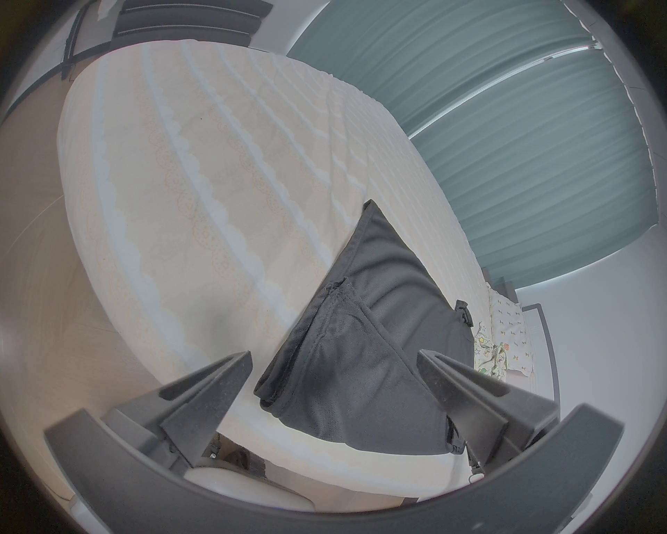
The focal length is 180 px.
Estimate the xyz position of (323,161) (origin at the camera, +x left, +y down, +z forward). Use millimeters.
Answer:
(13, -160, 252)

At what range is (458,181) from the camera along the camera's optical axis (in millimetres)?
1222

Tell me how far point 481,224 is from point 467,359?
56.31 inches

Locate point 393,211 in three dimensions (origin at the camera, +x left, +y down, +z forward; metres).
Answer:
(-0.126, -0.115, 0.355)

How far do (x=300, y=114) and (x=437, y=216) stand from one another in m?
0.619

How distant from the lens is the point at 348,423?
13.8cm

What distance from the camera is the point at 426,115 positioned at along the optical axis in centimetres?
104.2

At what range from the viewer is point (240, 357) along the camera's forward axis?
0.083m

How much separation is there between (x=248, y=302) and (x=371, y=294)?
0.463 ft

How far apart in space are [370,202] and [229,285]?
0.228m

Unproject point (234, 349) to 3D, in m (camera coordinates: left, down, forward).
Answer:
(0.071, 0.060, 0.114)

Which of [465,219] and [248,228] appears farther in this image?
[465,219]

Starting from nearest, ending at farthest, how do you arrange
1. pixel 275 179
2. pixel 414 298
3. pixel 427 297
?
pixel 275 179, pixel 414 298, pixel 427 297

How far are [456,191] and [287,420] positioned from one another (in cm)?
176.7

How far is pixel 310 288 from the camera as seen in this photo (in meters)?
0.173

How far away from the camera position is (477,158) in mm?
1036

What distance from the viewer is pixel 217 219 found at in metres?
0.132

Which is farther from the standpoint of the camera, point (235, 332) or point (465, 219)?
point (465, 219)

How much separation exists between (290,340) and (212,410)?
0.271 ft

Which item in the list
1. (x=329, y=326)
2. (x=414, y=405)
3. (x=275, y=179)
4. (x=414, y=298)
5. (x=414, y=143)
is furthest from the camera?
(x=414, y=143)

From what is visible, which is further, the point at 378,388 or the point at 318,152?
the point at 318,152

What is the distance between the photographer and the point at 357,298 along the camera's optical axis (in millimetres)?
183

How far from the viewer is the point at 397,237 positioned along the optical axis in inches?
11.91
